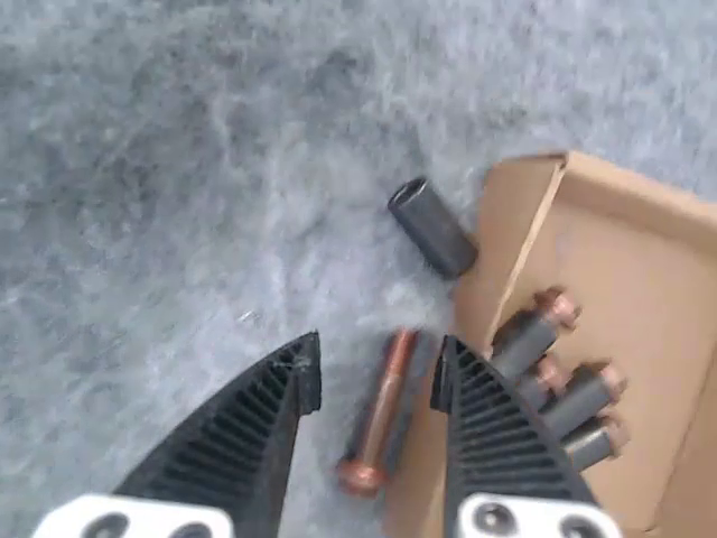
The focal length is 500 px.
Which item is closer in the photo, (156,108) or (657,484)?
(156,108)

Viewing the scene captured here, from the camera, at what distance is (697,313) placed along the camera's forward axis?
0.808 ft

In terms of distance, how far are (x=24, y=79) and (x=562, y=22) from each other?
19.9 centimetres

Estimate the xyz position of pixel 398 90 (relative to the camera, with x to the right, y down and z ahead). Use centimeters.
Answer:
(1.1, -6.8, 19.1)

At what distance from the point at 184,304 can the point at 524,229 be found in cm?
12.0

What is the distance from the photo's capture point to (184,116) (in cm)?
16.8

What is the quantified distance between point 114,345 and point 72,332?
13 mm

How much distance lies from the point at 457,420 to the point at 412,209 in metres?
0.102

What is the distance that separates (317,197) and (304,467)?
0.338ft

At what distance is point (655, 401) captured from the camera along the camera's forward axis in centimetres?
24.4

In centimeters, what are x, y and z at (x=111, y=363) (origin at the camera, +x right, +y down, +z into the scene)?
(-8.6, 3.1, 16.9)

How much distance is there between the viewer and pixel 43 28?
5.99 inches

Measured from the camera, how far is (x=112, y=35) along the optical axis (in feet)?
0.519

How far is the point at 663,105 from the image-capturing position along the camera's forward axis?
232mm

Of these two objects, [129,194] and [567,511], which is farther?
[129,194]

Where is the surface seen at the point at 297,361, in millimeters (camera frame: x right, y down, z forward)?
(-17, 21, 118)

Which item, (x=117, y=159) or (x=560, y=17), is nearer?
(x=117, y=159)

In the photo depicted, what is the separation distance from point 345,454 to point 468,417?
0.113 meters

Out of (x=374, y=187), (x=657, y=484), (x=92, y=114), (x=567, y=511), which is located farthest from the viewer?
(x=657, y=484)

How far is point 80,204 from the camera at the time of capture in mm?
161

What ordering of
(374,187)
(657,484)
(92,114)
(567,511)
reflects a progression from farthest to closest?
(657,484)
(374,187)
(92,114)
(567,511)

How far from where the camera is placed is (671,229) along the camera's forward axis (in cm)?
22.1

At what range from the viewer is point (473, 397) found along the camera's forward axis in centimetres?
10.6
